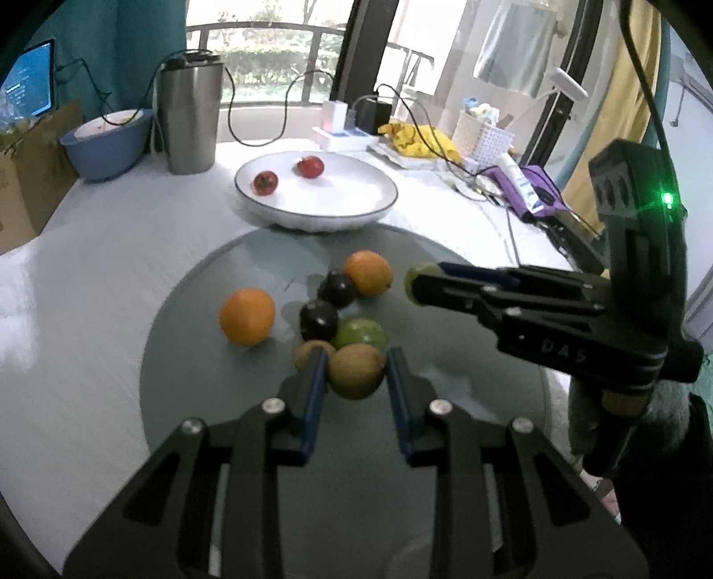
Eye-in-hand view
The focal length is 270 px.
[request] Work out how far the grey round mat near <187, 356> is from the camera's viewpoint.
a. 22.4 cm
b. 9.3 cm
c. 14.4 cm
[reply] c. 14.4 cm
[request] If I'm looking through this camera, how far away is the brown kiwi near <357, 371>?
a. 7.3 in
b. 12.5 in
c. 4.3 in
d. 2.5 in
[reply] c. 4.3 in
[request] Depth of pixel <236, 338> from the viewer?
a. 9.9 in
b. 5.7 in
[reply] b. 5.7 in
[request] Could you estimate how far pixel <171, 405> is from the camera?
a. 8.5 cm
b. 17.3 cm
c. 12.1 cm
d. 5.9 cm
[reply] c. 12.1 cm
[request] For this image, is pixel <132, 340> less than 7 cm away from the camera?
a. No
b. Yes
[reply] a. No
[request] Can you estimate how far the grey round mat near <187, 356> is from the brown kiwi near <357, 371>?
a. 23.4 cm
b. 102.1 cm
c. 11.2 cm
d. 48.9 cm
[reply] c. 11.2 cm
